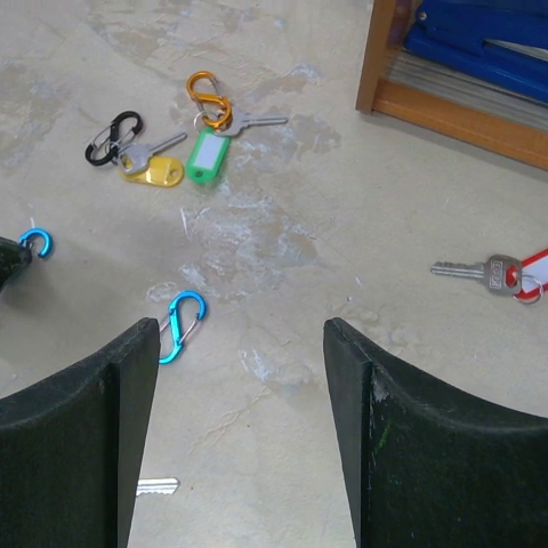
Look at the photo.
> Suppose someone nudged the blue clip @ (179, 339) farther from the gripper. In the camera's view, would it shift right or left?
left
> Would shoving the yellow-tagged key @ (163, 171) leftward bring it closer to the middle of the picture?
no
